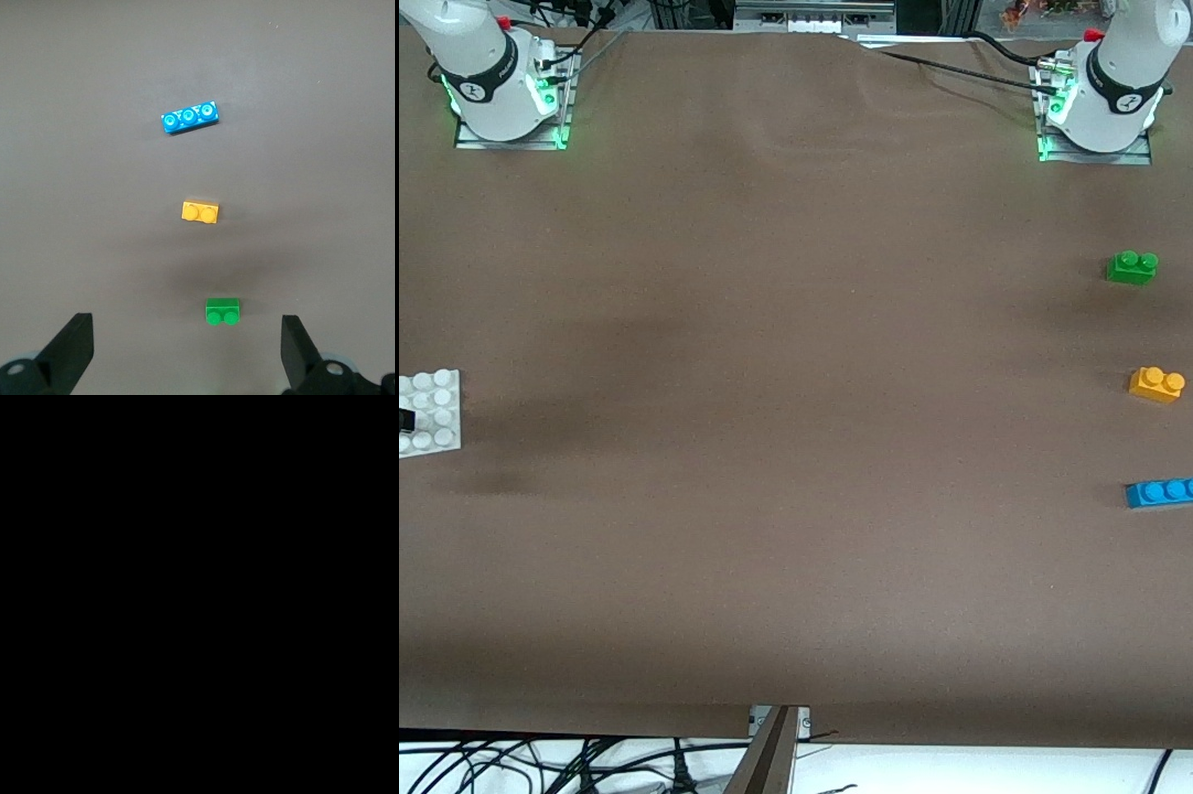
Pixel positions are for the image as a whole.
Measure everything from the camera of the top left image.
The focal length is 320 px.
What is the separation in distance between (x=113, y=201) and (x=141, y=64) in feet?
0.835

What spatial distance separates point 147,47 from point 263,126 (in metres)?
0.246

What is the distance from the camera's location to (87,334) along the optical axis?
145mm

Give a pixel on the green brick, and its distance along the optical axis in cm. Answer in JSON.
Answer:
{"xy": [223, 311], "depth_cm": 59.1}

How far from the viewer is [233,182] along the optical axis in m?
0.590

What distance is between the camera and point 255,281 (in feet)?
2.026

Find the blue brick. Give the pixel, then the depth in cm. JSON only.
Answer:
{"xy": [189, 118], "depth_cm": 53.6}

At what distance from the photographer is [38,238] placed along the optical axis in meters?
0.632

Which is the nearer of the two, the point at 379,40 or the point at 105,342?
the point at 379,40

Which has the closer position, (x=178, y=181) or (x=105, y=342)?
(x=178, y=181)

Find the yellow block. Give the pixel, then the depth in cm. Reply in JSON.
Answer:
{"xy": [200, 212], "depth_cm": 56.4}

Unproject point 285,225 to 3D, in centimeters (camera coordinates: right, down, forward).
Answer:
(16.6, 5.2, 59.7)

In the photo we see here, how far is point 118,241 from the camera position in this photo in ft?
2.042

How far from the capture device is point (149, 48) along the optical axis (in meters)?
0.563

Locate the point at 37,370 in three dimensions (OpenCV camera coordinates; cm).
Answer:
(-5.3, 5.7, 10.6)

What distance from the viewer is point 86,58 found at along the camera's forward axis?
1.881ft

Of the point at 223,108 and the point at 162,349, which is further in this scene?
the point at 162,349

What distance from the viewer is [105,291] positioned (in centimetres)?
64.1

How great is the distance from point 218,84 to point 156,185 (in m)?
0.214

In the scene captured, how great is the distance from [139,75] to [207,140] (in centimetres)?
16.7
